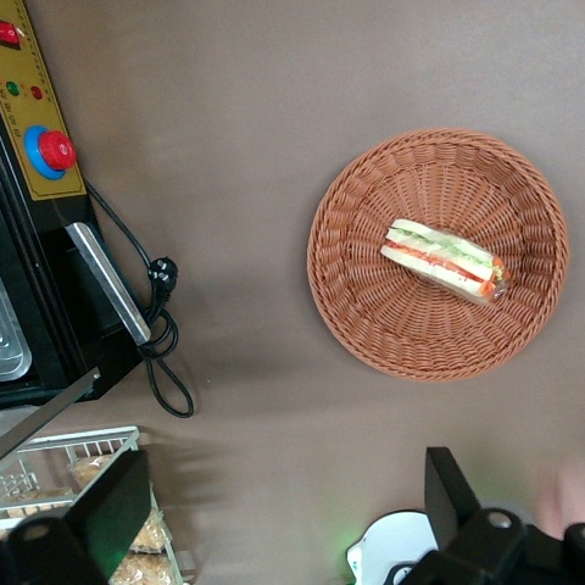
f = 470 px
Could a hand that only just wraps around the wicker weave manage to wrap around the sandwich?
Yes
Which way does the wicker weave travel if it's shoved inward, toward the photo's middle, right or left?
Left
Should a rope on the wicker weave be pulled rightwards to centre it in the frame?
No
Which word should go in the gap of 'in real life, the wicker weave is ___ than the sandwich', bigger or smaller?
Bigger
